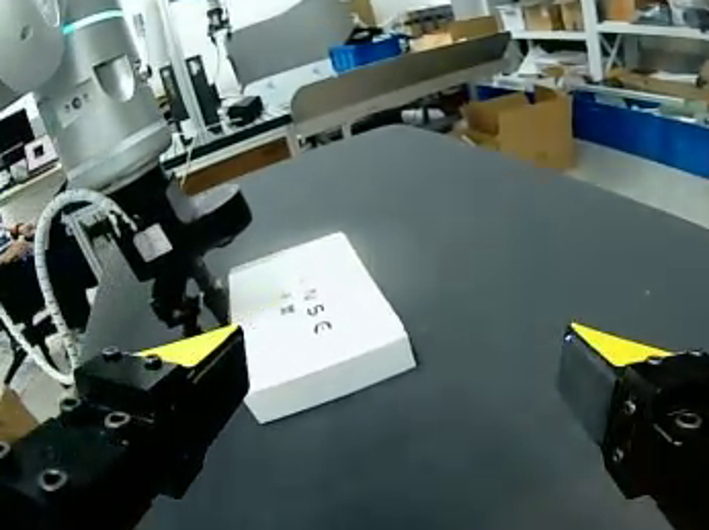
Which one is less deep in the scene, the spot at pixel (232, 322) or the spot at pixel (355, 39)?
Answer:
The spot at pixel (232, 322).
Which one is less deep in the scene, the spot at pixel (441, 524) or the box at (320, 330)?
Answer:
The spot at pixel (441, 524).
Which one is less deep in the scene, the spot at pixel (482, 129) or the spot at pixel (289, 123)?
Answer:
The spot at pixel (289, 123).
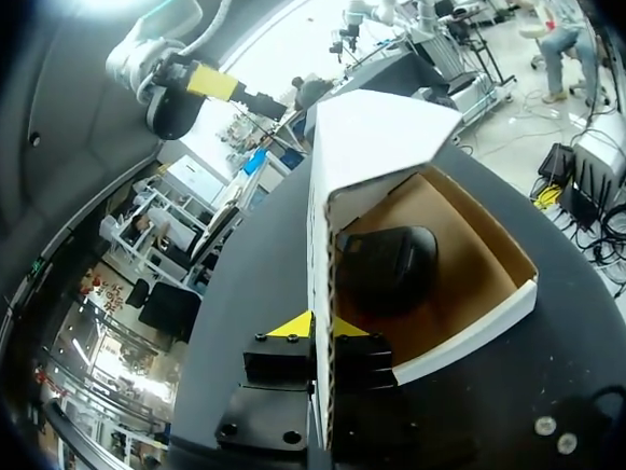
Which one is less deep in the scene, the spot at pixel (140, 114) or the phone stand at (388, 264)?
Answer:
The phone stand at (388, 264).
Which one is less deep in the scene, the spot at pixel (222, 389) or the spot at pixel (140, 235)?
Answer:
The spot at pixel (222, 389).
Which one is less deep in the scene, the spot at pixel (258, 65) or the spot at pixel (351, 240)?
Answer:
The spot at pixel (351, 240).
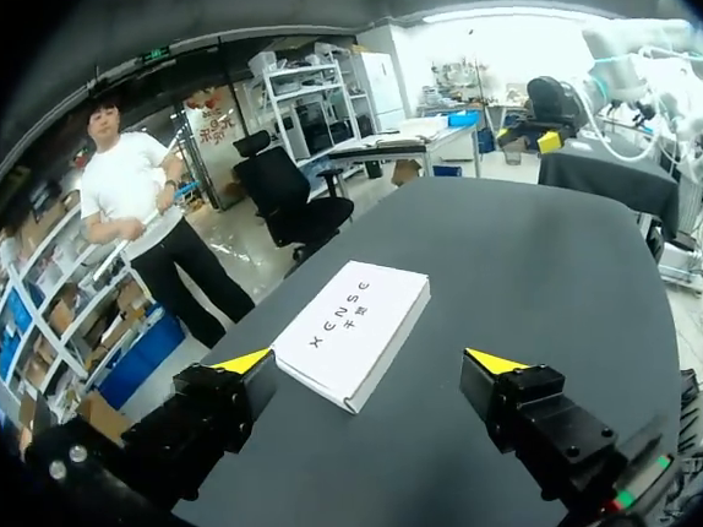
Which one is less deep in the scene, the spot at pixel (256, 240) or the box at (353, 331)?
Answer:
The box at (353, 331).
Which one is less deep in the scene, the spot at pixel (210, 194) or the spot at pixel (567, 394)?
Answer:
The spot at pixel (567, 394).
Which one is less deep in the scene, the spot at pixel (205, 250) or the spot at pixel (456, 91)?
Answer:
The spot at pixel (205, 250).
